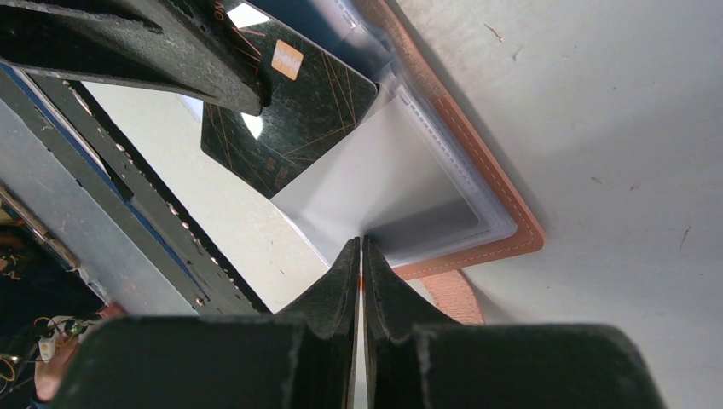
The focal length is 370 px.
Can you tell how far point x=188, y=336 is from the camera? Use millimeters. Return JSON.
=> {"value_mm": 32}
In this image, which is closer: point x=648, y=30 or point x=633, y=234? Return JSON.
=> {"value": "point x=648, y=30"}
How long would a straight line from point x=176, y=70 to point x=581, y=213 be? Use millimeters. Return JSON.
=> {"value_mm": 133}
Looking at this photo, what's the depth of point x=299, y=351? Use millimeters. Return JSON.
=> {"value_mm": 34}
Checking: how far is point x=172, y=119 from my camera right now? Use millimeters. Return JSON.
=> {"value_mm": 194}
